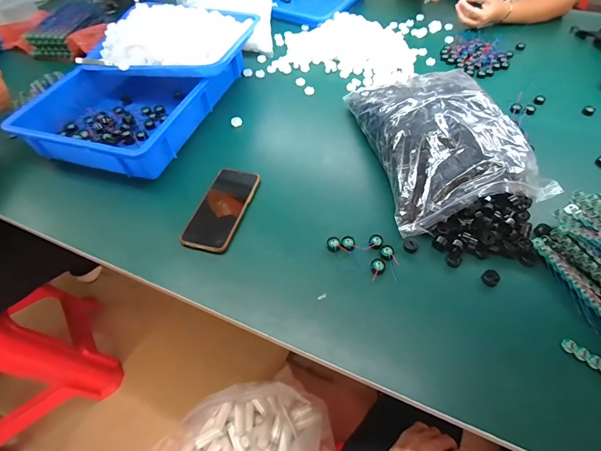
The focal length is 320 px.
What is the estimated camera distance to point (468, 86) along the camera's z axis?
0.542 meters

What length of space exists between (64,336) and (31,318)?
3.99 inches

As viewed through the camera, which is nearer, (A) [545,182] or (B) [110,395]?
(A) [545,182]

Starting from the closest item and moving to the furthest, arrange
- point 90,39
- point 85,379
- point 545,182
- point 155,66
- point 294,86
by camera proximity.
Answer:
point 545,182
point 155,66
point 294,86
point 90,39
point 85,379

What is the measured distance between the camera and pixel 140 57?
25.97 inches

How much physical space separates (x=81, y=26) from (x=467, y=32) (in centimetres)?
100.0

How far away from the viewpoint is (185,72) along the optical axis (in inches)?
25.20

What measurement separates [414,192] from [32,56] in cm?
101.7

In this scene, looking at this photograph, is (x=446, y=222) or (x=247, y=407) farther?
(x=247, y=407)

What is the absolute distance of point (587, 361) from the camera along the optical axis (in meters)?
0.367

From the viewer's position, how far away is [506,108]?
0.643m

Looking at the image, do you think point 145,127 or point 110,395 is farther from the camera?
point 110,395

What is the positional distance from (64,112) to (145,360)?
2.677ft

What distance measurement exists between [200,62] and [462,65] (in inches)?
23.62

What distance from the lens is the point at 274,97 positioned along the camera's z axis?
28.71 inches

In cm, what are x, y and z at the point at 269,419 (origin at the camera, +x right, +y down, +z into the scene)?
(-6.0, 38.5, 64.2)

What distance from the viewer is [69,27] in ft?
2.760

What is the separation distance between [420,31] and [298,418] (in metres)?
1.001

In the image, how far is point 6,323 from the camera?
78.6 centimetres

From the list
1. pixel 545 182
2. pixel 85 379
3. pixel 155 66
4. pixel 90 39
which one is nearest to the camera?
pixel 545 182

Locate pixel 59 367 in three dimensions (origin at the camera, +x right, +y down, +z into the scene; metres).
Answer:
(-0.642, 0.379, 0.895)

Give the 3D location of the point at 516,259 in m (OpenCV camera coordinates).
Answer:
(0.316, 0.050, 0.452)

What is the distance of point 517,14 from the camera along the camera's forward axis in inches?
37.91
